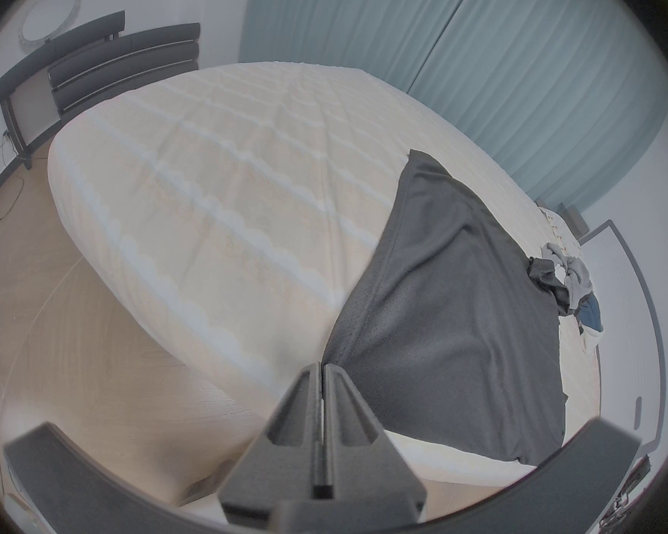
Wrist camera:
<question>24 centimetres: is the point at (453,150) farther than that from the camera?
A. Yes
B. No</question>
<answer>A.</answer>
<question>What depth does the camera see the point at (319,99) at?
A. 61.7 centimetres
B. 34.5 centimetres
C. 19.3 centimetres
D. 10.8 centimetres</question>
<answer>B.</answer>
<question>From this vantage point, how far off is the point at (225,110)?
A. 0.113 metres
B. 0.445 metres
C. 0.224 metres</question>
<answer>C.</answer>
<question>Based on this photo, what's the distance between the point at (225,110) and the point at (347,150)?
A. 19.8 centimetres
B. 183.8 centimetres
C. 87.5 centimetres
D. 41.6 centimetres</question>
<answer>A.</answer>
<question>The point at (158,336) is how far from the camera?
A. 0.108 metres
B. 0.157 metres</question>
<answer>A.</answer>
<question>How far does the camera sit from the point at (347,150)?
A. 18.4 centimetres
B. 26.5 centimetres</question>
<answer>B.</answer>
